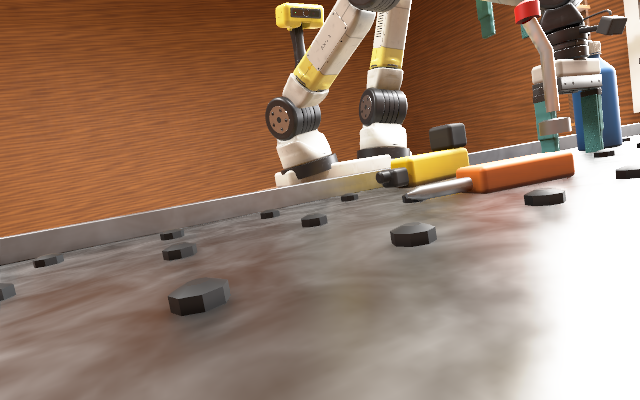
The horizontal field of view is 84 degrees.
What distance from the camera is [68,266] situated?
1.184 ft

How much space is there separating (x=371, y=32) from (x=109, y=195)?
559.5 cm

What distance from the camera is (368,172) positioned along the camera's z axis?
2.268 feet

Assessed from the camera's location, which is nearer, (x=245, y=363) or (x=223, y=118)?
(x=245, y=363)

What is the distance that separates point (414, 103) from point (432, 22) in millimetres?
1422

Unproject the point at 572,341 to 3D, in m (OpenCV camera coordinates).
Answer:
(0.065, 0.036, 0.092)

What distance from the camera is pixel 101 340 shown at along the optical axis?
14.7 cm

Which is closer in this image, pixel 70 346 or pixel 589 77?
pixel 70 346

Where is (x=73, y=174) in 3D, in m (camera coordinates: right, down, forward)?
(-3.504, -0.363, 5.100)

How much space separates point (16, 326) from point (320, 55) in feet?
2.650

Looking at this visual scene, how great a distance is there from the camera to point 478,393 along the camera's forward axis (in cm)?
7.9

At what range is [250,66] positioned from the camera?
6.148m

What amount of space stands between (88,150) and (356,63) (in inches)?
191.55

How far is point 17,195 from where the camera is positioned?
4.838m

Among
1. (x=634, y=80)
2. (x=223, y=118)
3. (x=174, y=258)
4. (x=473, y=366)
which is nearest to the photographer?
(x=473, y=366)

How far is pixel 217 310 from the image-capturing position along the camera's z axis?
16.0cm

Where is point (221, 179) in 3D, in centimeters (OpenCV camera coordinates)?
(-163.6, -34.0, 595.8)

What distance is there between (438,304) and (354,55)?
7.470m

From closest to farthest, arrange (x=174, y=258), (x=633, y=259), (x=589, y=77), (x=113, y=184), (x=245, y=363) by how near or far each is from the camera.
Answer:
(x=245, y=363)
(x=633, y=259)
(x=174, y=258)
(x=589, y=77)
(x=113, y=184)

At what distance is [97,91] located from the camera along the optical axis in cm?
521.5

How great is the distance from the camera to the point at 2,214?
15.660 feet

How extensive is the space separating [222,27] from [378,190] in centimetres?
625.5

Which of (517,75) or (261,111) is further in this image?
(261,111)
